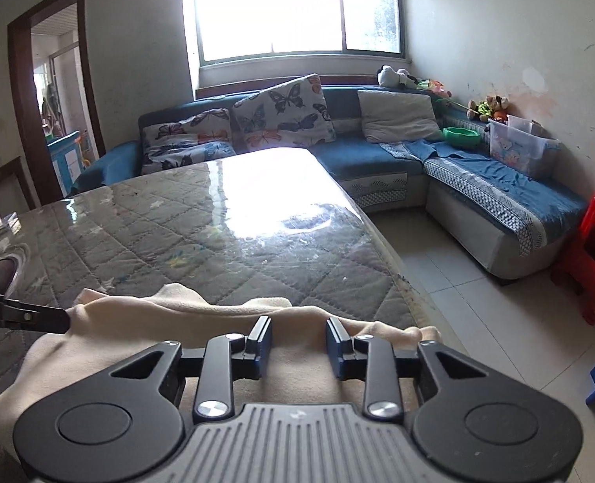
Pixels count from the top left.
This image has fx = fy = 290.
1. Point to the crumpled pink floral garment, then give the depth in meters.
Not in frame
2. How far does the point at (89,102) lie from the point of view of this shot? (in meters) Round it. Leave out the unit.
1.6
